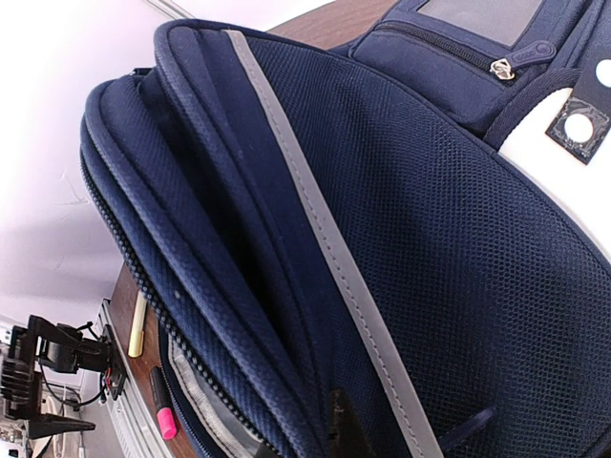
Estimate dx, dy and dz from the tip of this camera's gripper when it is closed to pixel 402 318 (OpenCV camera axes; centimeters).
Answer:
(3.3, -2.0, 2.3)

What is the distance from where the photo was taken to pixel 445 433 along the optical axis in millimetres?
94

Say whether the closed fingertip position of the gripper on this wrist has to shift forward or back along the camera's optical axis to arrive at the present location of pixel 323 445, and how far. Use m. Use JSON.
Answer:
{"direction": "back", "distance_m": 0.031}

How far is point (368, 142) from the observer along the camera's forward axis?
0.14 meters

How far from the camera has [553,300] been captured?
92 mm

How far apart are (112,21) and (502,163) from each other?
0.84 m

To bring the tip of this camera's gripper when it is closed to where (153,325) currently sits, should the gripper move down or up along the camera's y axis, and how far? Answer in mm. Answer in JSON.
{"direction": "down", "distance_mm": 97}

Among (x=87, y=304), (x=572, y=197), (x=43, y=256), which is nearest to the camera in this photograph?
(x=572, y=197)

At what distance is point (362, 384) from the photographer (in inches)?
3.87

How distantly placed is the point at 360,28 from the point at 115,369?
0.67m

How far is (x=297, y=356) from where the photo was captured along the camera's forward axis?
0.08m

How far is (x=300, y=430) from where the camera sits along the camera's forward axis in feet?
0.20

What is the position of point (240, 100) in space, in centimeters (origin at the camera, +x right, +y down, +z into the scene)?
(-2.7, -4.8, 11.4)

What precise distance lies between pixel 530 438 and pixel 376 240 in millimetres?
100

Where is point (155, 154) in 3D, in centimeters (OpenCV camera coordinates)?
(-3.9, -1.8, 7.4)

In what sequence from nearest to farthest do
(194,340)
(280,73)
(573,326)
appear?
(194,340), (573,326), (280,73)

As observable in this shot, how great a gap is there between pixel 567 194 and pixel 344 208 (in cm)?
9.9

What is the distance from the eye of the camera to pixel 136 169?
7.0cm

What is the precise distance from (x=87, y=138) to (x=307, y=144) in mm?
89

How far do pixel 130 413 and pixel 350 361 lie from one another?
50.1 centimetres

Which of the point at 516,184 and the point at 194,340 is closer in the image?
the point at 194,340

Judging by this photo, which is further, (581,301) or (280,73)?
(280,73)

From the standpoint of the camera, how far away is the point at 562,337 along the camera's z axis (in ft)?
0.28

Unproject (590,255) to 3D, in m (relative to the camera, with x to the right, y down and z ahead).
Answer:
(0.105, 0.011, 0.090)

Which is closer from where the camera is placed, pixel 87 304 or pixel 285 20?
pixel 285 20

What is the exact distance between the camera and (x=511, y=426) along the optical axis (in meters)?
0.09

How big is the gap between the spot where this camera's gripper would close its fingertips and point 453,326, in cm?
5.6
